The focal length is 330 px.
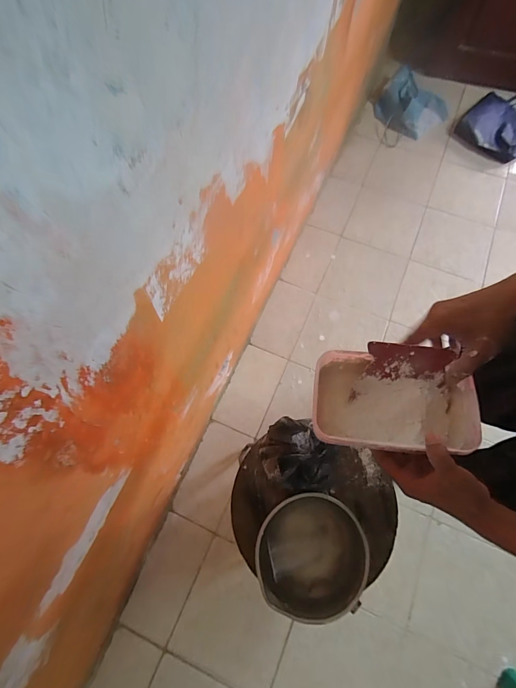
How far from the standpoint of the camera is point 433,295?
138.4 cm

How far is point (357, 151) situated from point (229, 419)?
139.7 centimetres

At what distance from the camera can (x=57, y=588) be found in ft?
1.859

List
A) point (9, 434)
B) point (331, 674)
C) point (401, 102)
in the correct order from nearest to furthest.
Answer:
1. point (9, 434)
2. point (331, 674)
3. point (401, 102)

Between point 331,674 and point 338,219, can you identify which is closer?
point 331,674

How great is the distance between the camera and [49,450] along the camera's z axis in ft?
1.290

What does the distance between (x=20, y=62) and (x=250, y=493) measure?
2.354ft

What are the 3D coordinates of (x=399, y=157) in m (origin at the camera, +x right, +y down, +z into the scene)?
(0.711, -0.936, 1.573)

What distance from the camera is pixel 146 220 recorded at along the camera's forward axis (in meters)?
0.390

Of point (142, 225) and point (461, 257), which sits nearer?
point (142, 225)

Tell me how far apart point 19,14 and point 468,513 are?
561mm

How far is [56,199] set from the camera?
26.7cm

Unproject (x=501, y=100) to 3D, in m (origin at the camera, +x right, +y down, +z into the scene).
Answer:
(1.380, -1.379, 1.730)

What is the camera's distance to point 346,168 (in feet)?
4.958

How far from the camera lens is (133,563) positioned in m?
1.028

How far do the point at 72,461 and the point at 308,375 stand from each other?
881 mm

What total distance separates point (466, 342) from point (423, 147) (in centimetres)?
172.4

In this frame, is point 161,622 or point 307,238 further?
point 307,238

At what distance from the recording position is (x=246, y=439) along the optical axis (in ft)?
3.799

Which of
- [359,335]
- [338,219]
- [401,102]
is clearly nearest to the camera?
[359,335]

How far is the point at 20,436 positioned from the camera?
13.40 inches

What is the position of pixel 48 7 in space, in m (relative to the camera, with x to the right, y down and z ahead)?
(-0.132, -0.213, 0.203)
